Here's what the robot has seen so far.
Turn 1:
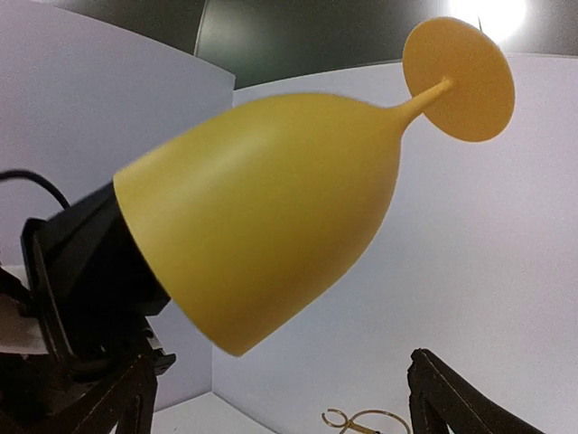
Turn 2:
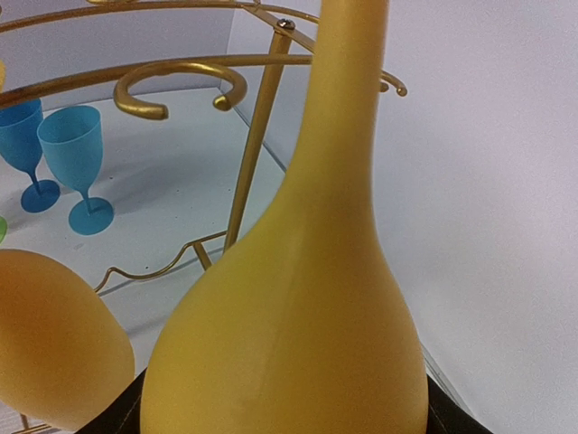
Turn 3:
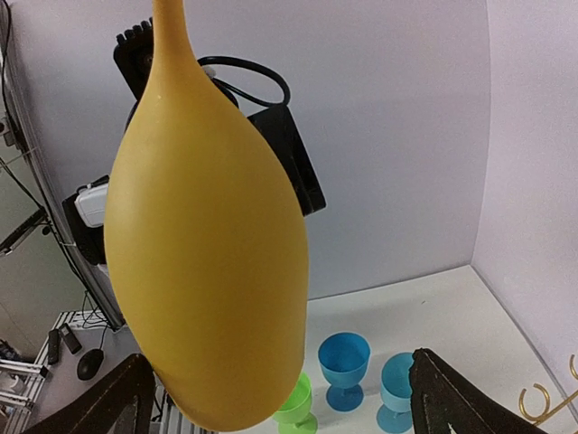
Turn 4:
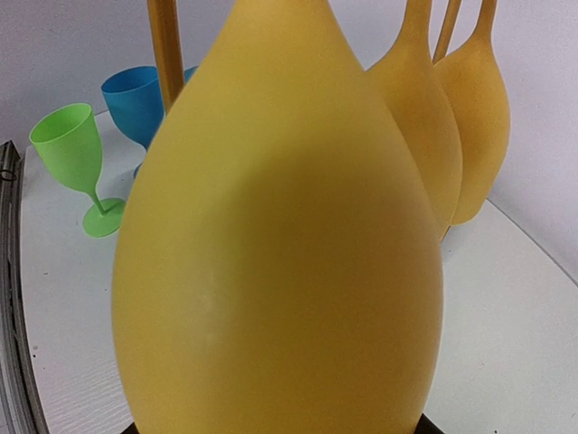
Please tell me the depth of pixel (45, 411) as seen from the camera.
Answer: 22.3 cm.
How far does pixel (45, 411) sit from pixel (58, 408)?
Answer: 2.0 cm.
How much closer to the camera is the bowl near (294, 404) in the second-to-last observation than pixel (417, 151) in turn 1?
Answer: 11.0 cm.
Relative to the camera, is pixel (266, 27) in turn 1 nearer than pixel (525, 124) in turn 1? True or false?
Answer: False.
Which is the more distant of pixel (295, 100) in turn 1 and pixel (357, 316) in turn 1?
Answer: Pixel (357, 316) in turn 1.
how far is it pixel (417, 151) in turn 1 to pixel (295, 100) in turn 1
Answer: 50.5 cm.
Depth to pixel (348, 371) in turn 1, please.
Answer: 60.1 cm.
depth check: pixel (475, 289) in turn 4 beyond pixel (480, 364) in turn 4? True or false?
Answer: True.
